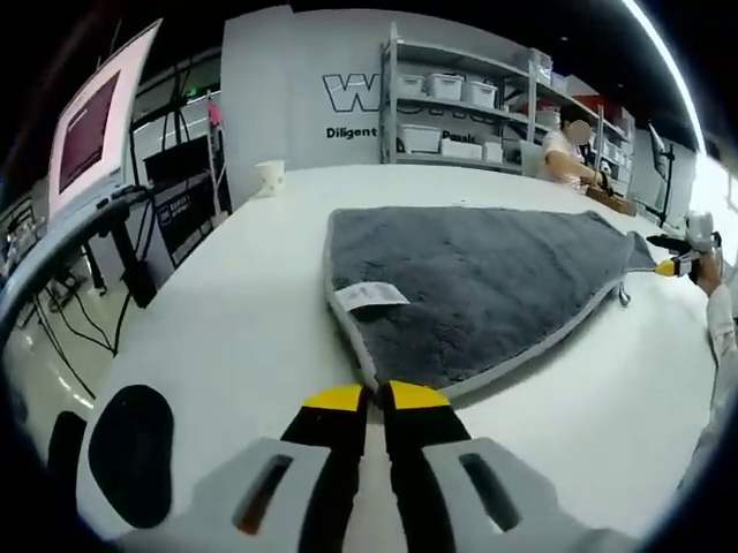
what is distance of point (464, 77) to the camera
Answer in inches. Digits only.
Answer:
79.7
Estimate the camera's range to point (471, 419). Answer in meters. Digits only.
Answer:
0.110
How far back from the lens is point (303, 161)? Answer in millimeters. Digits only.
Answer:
2326
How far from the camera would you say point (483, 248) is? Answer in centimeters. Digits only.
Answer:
27.8
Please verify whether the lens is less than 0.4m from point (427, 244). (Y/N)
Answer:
Y
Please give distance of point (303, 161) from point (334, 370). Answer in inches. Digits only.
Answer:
103.6
